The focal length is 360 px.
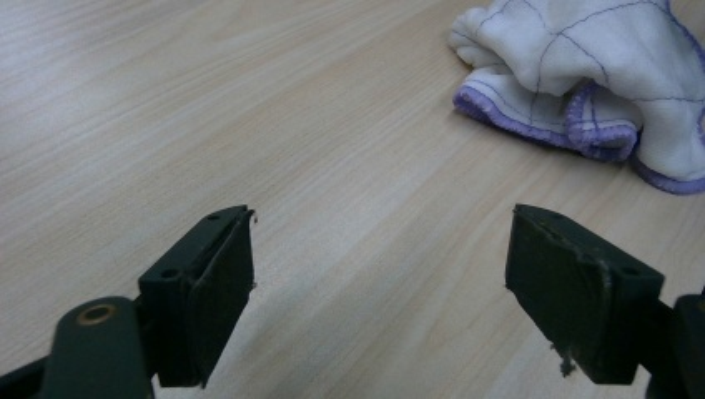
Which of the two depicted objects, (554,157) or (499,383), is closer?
(499,383)

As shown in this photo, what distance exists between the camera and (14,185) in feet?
0.438

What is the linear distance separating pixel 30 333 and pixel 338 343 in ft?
0.307

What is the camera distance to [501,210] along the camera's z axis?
15.3 cm

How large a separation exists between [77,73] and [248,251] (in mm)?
143

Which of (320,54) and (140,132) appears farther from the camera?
(320,54)

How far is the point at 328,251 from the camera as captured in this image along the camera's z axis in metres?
0.134

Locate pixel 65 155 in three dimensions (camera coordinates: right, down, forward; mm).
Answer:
(-114, -18, 143)

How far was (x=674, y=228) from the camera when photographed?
6.28 inches

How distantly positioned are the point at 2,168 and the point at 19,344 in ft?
0.233

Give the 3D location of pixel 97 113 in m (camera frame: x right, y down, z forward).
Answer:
(-0.111, -0.037, 0.155)

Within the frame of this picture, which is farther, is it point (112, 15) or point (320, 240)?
point (112, 15)

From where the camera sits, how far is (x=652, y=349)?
0.187 ft

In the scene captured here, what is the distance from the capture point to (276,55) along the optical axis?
7.42 inches

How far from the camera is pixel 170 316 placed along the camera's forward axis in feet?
0.212

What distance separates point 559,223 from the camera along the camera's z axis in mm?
77

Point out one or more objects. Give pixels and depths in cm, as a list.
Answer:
- cloth [584,75]: 15.1 cm

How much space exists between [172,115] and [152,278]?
11.7 centimetres
